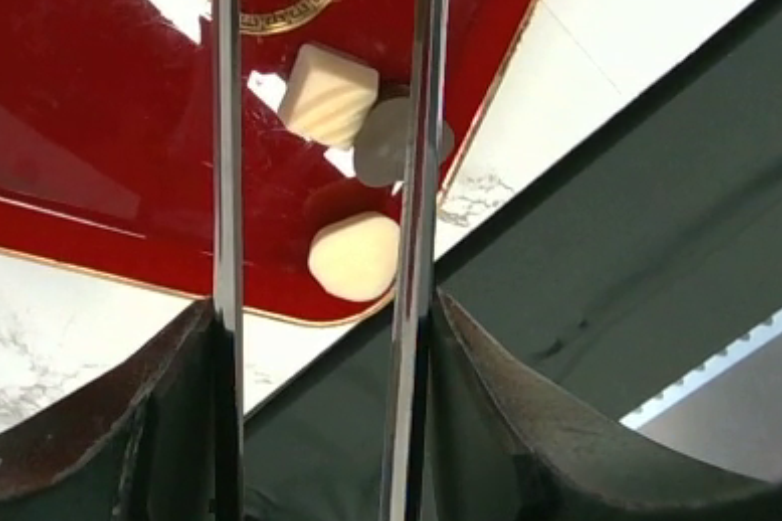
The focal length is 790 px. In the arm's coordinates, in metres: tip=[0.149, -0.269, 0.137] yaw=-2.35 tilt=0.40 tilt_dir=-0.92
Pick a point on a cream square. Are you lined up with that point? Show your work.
Cream square: at (328, 93)
Spot straight below the gripper: (301, 107)
Error right in the picture ≈ 0.009 m
Error up in the picture ≈ 0.005 m
Picture right, in the arm's axes = (cos(yaw), sin(yaw)) = (cos(-2.35), sin(-2.35)) = (-0.703, -0.711)
Picture up, in the arm's axes = (-sin(yaw), cos(yaw)) = (0.711, -0.703)
Move = error right * picture right + error up * picture up = 0.009 * (-0.703, -0.711) + 0.005 * (0.711, -0.703) = (-0.003, -0.010) m
New position = tip + move = (0.149, -0.269) + (-0.003, -0.010) = (0.146, -0.279) m
Length of the move = sqrt((-0.003)^2 + (-0.010)^2) = 0.010 m
Lined up (within 0.02 m)? 0.010 < 0.02, so yes
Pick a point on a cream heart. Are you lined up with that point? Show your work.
Cream heart: at (356, 254)
Spot straight below the gripper: (301, 107)
Error right in the picture ≈ 0.018 m
Error up in the picture ≈ -0.054 m
Picture right, in the arm's axes = (cos(yaw), sin(yaw)) = (cos(-2.35), sin(-2.35)) = (-0.703, -0.711)
Picture up, in the arm's axes = (-sin(yaw), cos(yaw)) = (0.711, -0.703)
Move = error right * picture right + error up * picture up = 0.018 * (-0.703, -0.711) + (-0.054) * (0.711, -0.703) = (-0.051, 0.025) m
New position = tip + move = (0.149, -0.269) + (-0.051, 0.025) = (0.098, -0.244) m
Length of the move = sqrt((-0.051)^2 + 0.025^2) = 0.057 m
Lined up (within 0.02 m)? 0.057 >= 0.02, so no
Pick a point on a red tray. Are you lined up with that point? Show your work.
Red tray: at (59, 29)
Spot straight below the gripper: (301, 107)
Error right in the picture ≈ -0.074 m
Error up in the picture ≈ 0.022 m
Picture right, in the arm's axes = (cos(yaw), sin(yaw)) = (cos(-2.35), sin(-2.35)) = (-0.703, -0.711)
Picture up, in the arm's axes = (-sin(yaw), cos(yaw)) = (0.711, -0.703)
Move = error right * picture right + error up * picture up = -0.074 * (-0.703, -0.711) + 0.022 * (0.711, -0.703) = (0.068, 0.037) m
New position = tip + move = (0.149, -0.269) + (0.068, 0.037) = (0.217, -0.232) m
Length of the move = sqrt(0.068^2 + 0.037^2) = 0.077 m
Lined up (within 0.02 m)? 0.077 >= 0.02, so no
